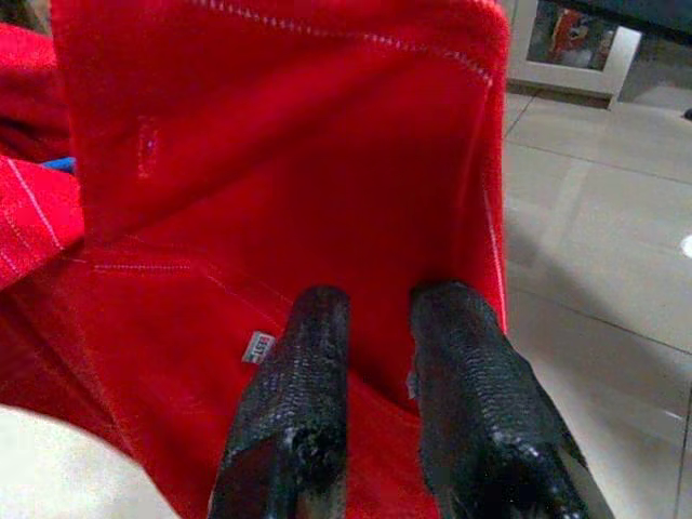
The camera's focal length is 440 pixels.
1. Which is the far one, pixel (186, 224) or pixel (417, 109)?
pixel (186, 224)
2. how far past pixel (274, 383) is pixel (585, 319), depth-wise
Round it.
around 80 centimetres
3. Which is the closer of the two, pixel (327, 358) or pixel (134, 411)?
pixel (327, 358)
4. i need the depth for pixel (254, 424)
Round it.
around 6 centimetres
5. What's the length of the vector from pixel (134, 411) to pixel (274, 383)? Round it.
around 13 centimetres
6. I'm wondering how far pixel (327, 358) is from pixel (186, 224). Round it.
around 7 centimetres
